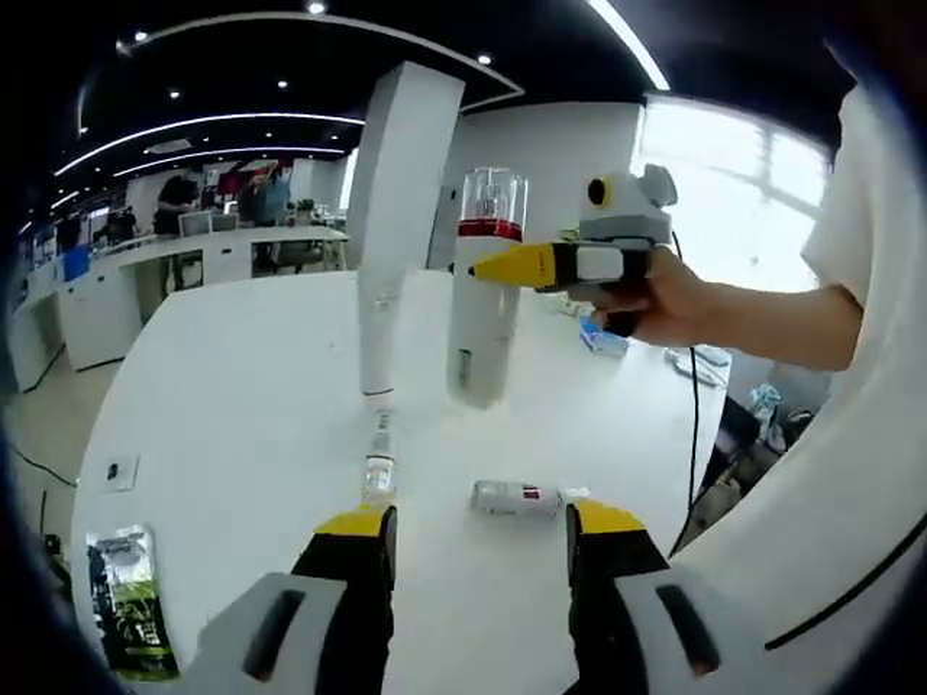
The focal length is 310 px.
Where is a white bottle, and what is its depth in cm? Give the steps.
Location: (484, 307)
Edges: (454, 285), (519, 290)
Size in the image = sqrt((519 - 454)^2 + (290 - 285)^2) = 65 px
True size: about 4.3 cm
Depth = focal length * true size / size in the image = 310 * 4.3 / 65 = 20.5 cm
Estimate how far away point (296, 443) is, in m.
0.291
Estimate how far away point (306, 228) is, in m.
2.464
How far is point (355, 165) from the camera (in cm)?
239.9
